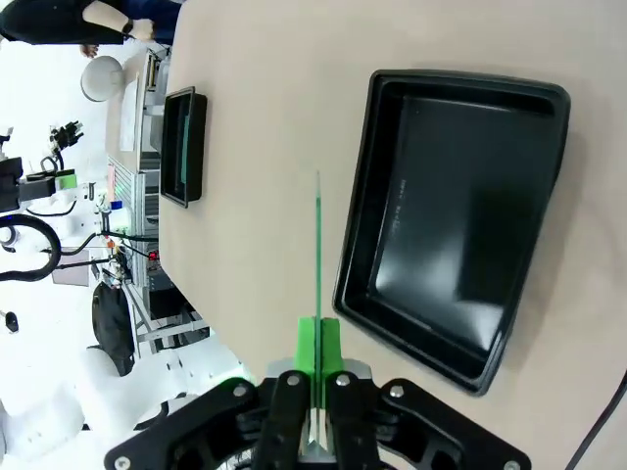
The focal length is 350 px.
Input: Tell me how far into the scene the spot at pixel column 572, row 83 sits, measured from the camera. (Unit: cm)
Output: 15cm
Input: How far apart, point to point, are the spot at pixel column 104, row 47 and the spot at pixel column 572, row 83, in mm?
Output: 3432mm
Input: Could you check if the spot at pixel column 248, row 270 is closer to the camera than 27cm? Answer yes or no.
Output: no
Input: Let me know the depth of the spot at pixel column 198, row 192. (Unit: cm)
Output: 53cm
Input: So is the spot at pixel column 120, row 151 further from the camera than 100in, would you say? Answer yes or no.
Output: no
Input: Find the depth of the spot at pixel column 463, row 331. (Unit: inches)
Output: 9in
